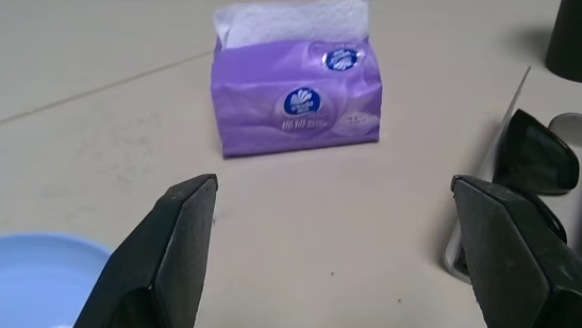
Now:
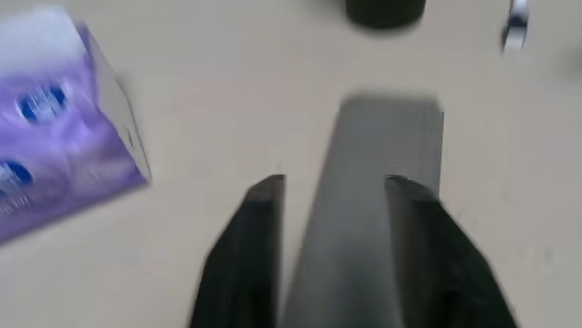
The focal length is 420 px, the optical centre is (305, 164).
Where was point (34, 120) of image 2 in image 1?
[331, 68]
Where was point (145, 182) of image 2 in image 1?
[376, 140]
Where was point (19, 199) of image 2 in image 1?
[301, 121]
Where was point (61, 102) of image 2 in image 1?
[353, 60]
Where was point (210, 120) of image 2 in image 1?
[426, 111]
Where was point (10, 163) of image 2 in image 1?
[312, 91]
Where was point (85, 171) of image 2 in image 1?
[349, 115]
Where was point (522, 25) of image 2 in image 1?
out of view
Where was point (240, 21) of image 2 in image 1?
[450, 49]
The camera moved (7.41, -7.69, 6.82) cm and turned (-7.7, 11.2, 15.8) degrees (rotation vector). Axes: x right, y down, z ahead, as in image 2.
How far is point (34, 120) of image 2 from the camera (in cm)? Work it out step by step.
Same point in image 1: (331, 68)
Lens distortion: small
Corrected for the turn = (331, 68) rotated by (7.7, -11.2, -15.8) degrees = (212, 13)
Parallax in x = 212 - 34 = 178 px
Pixels from centre = 212 - 305 = -93 px
Depth = (focal length * move right - pixels from centre * move ahead) / parallax = (420 * 7.41 - (-93) * 6.82) / 178 = (3112.2 - (-634.26)) / 178 = 3746.46 / 178 = 21.0 cm
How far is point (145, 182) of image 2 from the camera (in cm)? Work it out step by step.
Same point in image 1: (376, 140)
Lens distortion: small
Corrected for the turn = (376, 140) rotated by (7.7, -11.2, -15.8) degrees = (278, 76)
Parallax in x = 278 - 145 = 133 px
Pixels from centre = 278 - 305 = -27 px
Depth = (focal length * move right - pixels from centre * move ahead) / parallax = (420 * 7.41 - (-27) * 6.82) / 133 = (3112.2 - (-184.14)) / 133 = 3296.34 / 133 = 24.8 cm
